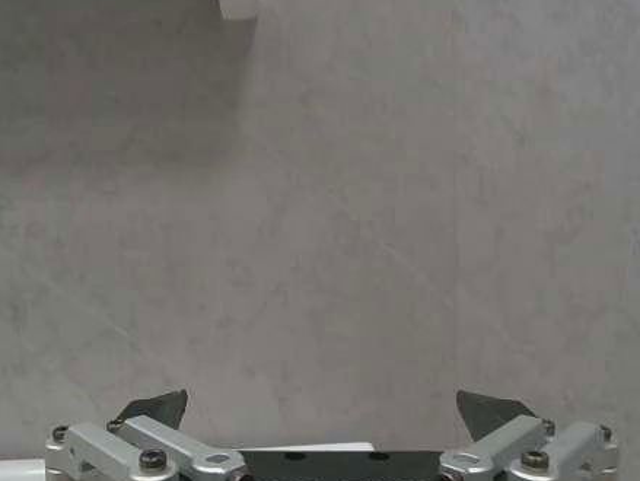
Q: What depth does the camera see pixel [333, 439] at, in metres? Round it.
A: 0.50
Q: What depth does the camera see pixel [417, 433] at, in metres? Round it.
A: 0.51
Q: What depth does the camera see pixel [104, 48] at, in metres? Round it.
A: 0.46
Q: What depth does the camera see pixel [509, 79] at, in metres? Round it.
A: 0.50
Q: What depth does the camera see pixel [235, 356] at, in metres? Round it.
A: 0.49
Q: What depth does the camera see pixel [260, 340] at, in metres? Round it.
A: 0.49
